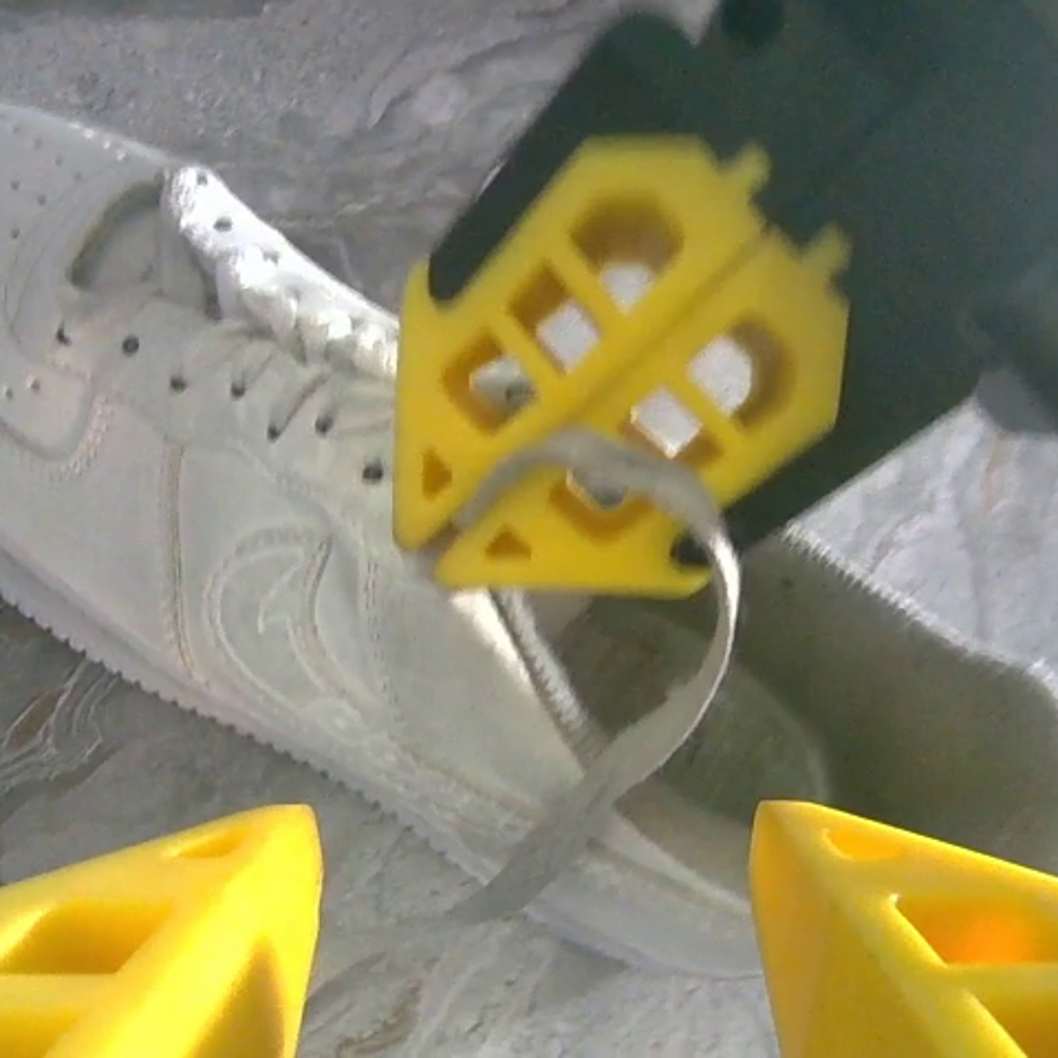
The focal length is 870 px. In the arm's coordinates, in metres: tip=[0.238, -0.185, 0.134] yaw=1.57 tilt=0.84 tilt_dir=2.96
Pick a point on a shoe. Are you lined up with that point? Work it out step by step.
Shoe: pixel (153, 463)
Spot straight below the gripper: (465, 863)
Gap right in the image ≈ -0.062 m
Gap up in the image ≈ 0.071 m
Image right, in the arm's axes = (cos(yaw), sin(yaw)) = (cos(1.57), sin(1.57)) = (0.001, 1.000)
Image up, in the arm's axes = (-sin(yaw), cos(yaw)) = (-1.000, 0.001)
Move = gap right · image right + gap up · image up = -0.062 · (0.001, 1.000) + 0.071 · (-1.000, 0.001) = (-0.071, -0.062) m
Goal = tip + move = (0.238, -0.185) + (-0.071, -0.062) = (0.167, -0.247) m
Distance to move = √((-0.071)² + (-0.062)²) = 0.094 m
Lined up (within 0.02 m)? 0.094 ≥ 0.02, so no
